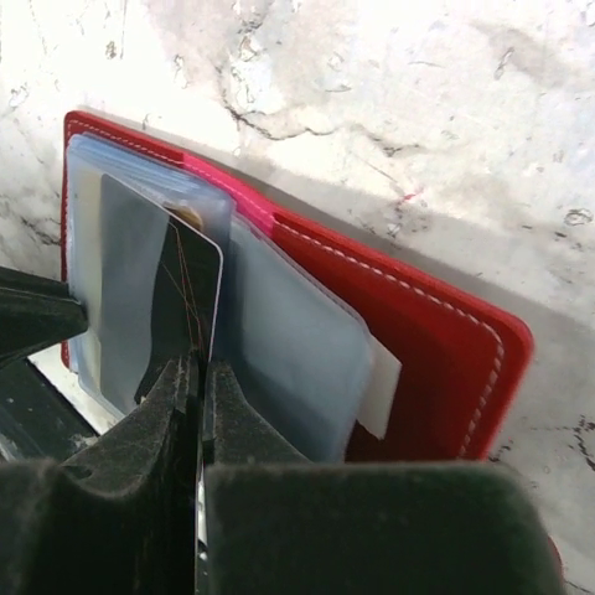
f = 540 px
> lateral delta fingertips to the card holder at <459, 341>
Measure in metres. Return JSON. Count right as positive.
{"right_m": 0.053}
